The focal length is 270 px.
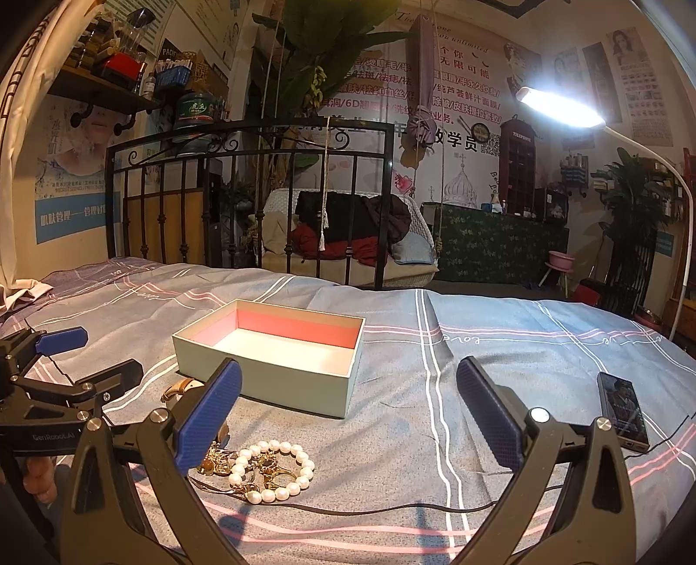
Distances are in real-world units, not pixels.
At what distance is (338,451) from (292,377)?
78mm

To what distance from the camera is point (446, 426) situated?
21.5 centimetres

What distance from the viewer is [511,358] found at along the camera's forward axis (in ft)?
1.023

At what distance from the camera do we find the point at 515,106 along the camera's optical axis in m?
2.347

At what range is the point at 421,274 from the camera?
1527 millimetres

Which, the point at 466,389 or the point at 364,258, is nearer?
the point at 466,389

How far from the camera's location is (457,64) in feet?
7.252

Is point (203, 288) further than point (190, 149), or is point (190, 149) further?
point (190, 149)

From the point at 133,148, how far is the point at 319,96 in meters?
1.506

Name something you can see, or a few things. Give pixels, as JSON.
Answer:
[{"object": "phone", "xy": [622, 411]}, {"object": "pearl bracelet", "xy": [272, 472]}, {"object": "black cable", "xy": [392, 509]}]

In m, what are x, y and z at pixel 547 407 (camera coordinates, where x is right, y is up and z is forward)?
(0.224, -0.141, 0.212)

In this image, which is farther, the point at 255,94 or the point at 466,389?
the point at 255,94

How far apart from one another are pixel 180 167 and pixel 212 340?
0.937m

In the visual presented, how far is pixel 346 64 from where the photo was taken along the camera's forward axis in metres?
1.900

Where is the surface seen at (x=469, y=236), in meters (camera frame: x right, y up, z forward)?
(1.181, 0.428, 2.363)

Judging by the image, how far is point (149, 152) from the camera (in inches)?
43.77

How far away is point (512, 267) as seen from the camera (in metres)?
2.438

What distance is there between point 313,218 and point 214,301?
1.282 m
